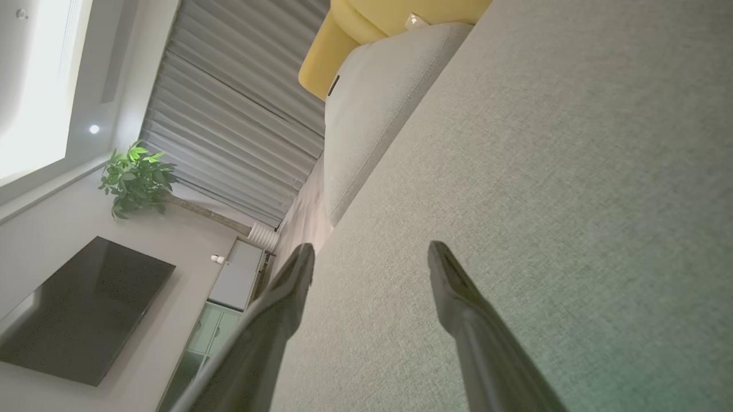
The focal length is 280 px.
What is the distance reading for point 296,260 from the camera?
9.7cm

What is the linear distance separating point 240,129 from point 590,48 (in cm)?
412.5

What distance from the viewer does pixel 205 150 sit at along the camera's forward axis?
376.3 cm

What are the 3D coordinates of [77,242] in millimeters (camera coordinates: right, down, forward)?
(-2659, 128, 2478)

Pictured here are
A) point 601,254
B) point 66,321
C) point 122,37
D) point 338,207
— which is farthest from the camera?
point 122,37

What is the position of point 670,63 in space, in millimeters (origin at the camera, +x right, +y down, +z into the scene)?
(150, -82, 130)

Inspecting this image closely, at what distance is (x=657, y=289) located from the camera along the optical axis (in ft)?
0.35

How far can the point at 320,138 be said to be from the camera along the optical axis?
152.24 inches

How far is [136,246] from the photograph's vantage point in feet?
9.25

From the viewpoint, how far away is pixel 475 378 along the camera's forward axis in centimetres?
6.4

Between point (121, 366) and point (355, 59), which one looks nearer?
point (355, 59)

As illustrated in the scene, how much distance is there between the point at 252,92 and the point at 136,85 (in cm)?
136.1

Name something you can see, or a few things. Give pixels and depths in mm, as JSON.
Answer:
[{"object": "plant", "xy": [134, 177], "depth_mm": 2933}, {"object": "television", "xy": [81, 309], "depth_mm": 2041}]

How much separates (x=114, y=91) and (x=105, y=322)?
8.995 feet

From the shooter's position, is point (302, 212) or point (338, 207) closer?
point (338, 207)

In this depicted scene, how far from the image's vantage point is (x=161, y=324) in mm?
2416

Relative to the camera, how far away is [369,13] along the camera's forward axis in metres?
1.25

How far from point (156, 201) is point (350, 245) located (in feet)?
12.26
